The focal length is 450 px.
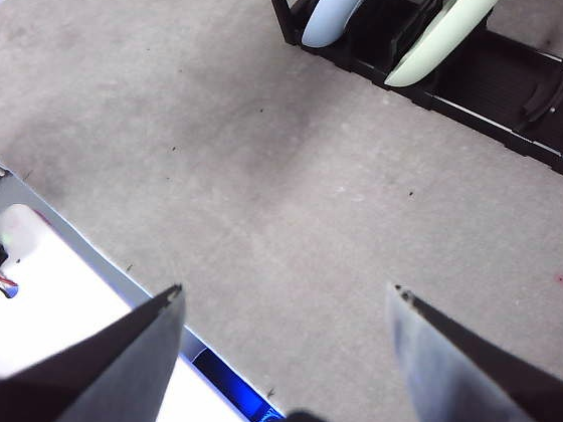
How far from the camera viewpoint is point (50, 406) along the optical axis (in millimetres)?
68

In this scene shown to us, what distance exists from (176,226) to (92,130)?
207mm

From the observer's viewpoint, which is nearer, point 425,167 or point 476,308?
point 476,308

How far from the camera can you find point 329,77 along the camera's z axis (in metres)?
0.566

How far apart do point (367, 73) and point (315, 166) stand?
13.3cm

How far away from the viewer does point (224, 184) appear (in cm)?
54.3

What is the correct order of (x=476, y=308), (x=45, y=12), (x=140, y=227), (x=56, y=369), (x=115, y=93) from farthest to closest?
(x=45, y=12), (x=115, y=93), (x=140, y=227), (x=476, y=308), (x=56, y=369)

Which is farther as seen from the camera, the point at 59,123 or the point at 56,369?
the point at 59,123

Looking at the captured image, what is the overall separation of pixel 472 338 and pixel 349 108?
0.470 m

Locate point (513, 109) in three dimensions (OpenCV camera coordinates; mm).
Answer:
(248, -109, 480)

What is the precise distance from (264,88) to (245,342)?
315 millimetres

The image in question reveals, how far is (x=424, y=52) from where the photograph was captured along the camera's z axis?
39.5 cm

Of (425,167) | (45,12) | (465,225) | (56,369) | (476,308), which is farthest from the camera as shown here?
(45,12)

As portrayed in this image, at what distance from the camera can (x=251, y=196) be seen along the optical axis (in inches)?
20.80

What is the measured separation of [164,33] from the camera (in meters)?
0.667

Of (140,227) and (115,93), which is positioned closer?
(140,227)

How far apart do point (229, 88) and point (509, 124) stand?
1.115 feet

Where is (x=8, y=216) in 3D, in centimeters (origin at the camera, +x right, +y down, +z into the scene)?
(-35.7, 0.7, 60.8)

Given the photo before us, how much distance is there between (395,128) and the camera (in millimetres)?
516

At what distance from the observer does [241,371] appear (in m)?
0.456

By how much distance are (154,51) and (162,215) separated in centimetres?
26.2

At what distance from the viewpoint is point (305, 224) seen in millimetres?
499

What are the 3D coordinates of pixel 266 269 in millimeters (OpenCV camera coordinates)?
(-16, 64, 490)
